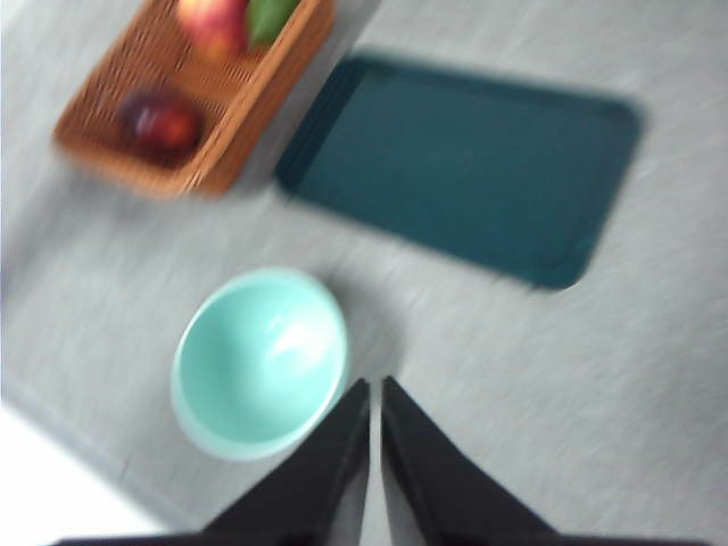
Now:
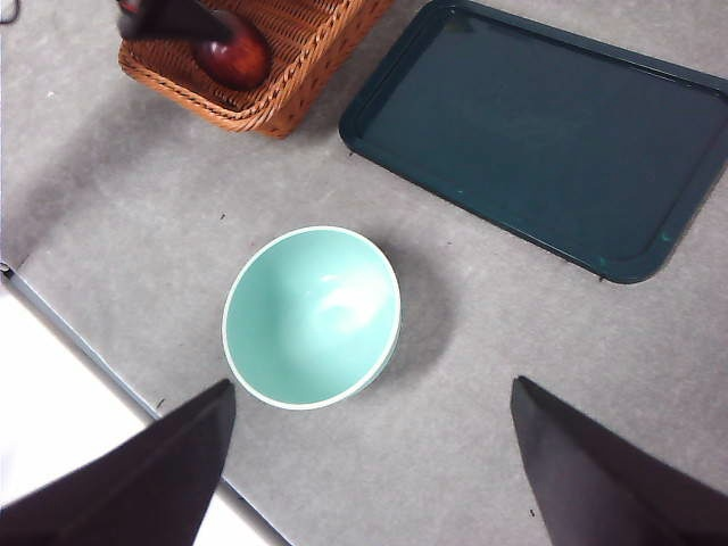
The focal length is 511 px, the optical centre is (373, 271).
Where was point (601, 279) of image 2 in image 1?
[533, 288]
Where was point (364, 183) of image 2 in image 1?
[304, 226]
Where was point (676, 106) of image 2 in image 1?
[580, 120]
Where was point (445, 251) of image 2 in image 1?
[388, 281]
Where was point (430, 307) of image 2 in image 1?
[379, 337]
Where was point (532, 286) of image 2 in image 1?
[471, 304]
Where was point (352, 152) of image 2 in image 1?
[290, 199]
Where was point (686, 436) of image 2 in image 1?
[630, 429]
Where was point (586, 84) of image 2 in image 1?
[497, 110]
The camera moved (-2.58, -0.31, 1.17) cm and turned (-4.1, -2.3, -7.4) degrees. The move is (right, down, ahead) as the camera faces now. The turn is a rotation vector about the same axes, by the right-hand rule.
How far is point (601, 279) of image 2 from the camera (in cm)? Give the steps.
Same point in image 1: (533, 288)
Lens distortion: small
Corrected for the turn = (533, 288) rotated by (4.1, 2.3, 7.4) degrees = (554, 274)
Disparity in x = 554 − 601 = -47 px
Pixels from centre = 554 − 373 = 181 px
Depth = (focal length × move right − pixels from centre × move ahead) / disparity = (511 × (-2.58) − 181 × 1.17) / (-47) = (-1318.38 − 211.77) / (-47) = -1530.15 / (-47) = 32.6 cm
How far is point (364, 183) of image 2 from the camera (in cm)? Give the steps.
Same point in image 1: (304, 226)
Lens distortion: small
Corrected for the turn = (304, 226) rotated by (4.1, 2.3, 7.4) degrees = (333, 182)
Disparity in x = 333 − 364 = -31 px
Pixels from centre = 333 − 373 = -40 px
Depth = (focal length × move right − pixels from centre × move ahead) / disparity = (511 × (-2.58) − (-40) × 1.17) / (-31) = (-1318.38 − (-46.8)) / (-31) = -1271.58 / (-31) = 41.0 cm
